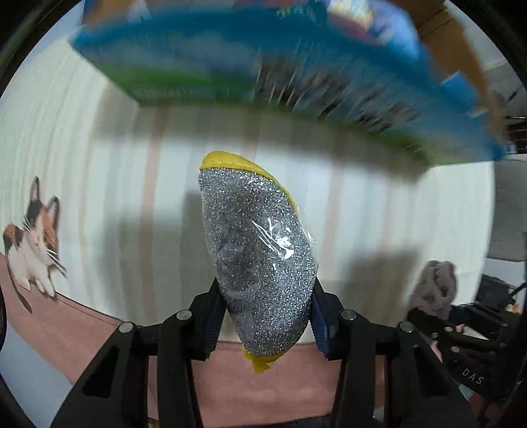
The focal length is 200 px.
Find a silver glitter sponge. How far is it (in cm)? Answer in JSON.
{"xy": [260, 263], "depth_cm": 9.7}
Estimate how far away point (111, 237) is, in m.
0.173
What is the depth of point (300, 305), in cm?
9.9
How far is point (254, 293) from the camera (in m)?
0.097
